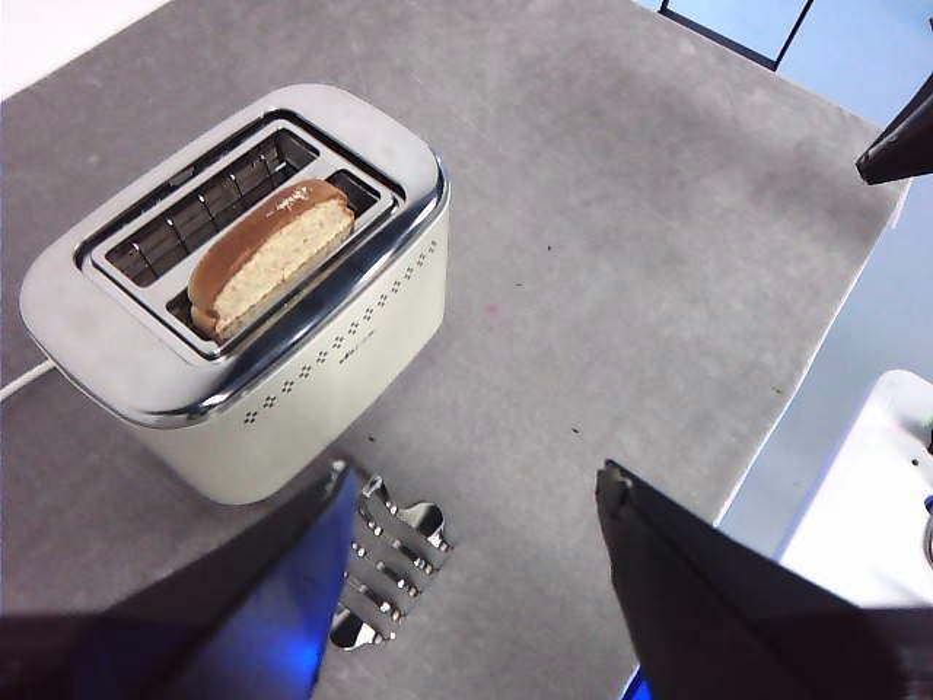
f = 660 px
Can you estimate how wide the toaster at (238, 411) actually is (centimeters)? Return JSON.
=> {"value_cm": 25.0}
Find the distance between the bread at (299, 225) and the toaster at (238, 411). I need it in centimeters. Return JSON.
=> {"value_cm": 10.9}
What is the depth value of the toaster at (238, 411) (centimeters)? Return JSON.
=> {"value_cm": 36.8}
